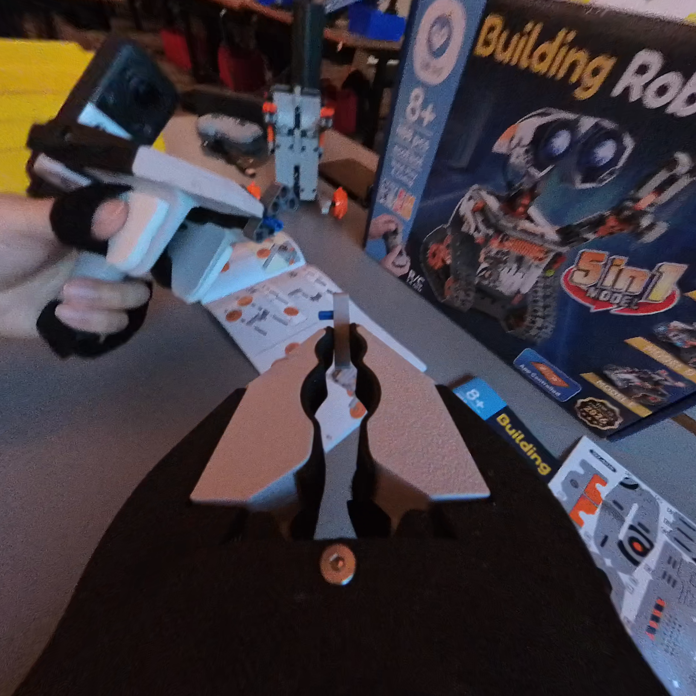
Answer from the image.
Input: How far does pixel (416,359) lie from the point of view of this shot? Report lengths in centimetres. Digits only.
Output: 28.6
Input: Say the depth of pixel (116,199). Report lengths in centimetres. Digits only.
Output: 14.6
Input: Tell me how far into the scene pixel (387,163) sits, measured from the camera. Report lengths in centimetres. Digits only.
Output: 31.0
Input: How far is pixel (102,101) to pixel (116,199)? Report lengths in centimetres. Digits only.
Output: 10.3
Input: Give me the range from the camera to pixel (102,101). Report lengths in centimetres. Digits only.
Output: 19.1
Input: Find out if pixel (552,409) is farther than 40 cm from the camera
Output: no
